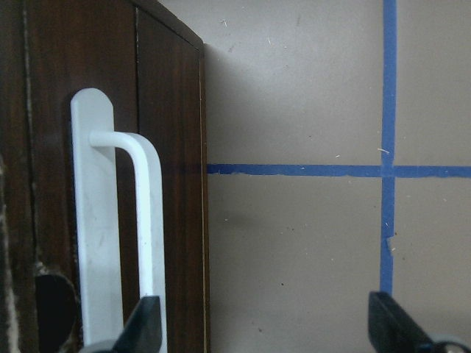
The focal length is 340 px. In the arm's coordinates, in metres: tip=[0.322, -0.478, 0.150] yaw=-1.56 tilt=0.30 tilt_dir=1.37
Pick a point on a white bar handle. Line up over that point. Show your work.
White bar handle: at (96, 136)
Spot straight below the gripper: (299, 236)
Offset right in the image ≈ -0.078 m
Offset up in the image ≈ 0.080 m
Image right, in the arm's axes = (cos(yaw), sin(yaw)) = (cos(-1.56), sin(-1.56)) = (0.011, -1.000)
Image up, in the arm's axes = (-sin(yaw), cos(yaw)) = (1.000, 0.011)
Move = offset right * image right + offset up * image up = -0.078 * (0.011, -1.000) + 0.080 * (1.000, 0.011) = (0.079, 0.079) m
Goal = tip + move = (0.322, -0.478) + (0.079, 0.079) = (0.401, -0.399) m
Length of the move = sqrt(0.079^2 + 0.079^2) = 0.112 m
Lined up before moving (within 0.02 m)? 0.112 >= 0.02, so no
